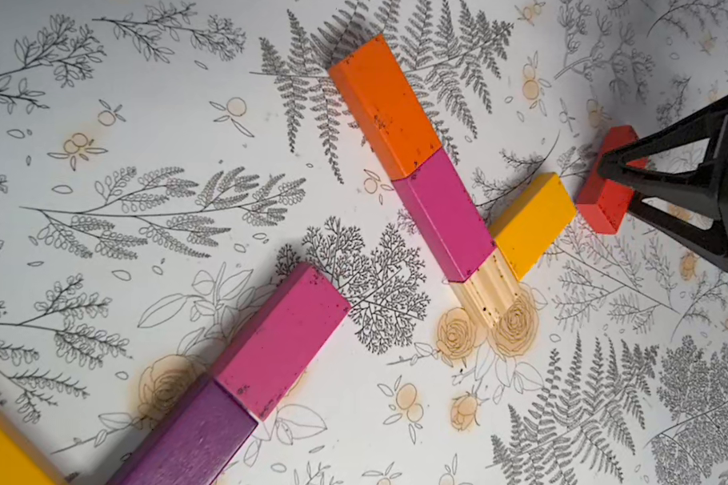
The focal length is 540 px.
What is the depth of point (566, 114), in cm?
34.1
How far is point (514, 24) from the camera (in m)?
0.322
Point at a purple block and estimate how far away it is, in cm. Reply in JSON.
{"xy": [158, 484], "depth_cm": 20.5}
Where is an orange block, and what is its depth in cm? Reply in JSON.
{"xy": [371, 81], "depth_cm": 25.6}
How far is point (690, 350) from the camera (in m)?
0.398
